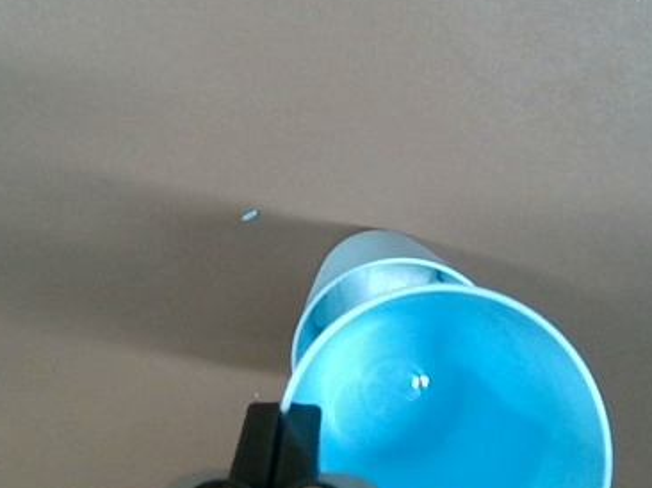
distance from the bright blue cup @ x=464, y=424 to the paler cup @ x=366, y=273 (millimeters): 62
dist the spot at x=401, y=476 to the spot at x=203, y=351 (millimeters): 146
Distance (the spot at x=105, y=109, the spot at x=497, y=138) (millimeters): 175
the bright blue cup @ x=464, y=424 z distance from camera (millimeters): 208
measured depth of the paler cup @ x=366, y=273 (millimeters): 242
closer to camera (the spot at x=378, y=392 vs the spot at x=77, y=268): spot at x=378, y=392
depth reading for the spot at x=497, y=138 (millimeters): 308
